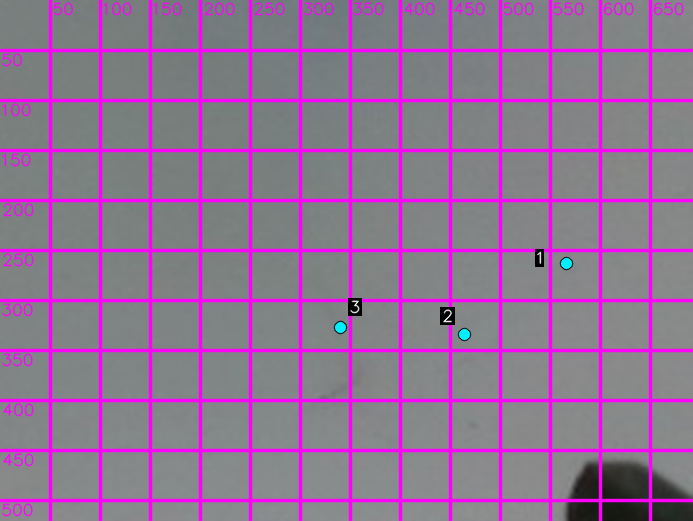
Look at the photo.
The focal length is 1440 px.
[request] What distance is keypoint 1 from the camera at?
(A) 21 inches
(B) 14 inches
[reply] (B)
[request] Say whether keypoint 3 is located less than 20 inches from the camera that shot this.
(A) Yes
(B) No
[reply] (A)
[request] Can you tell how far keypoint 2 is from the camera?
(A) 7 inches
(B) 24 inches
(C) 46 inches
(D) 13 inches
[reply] (D)
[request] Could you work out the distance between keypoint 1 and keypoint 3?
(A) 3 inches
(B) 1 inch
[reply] (A)
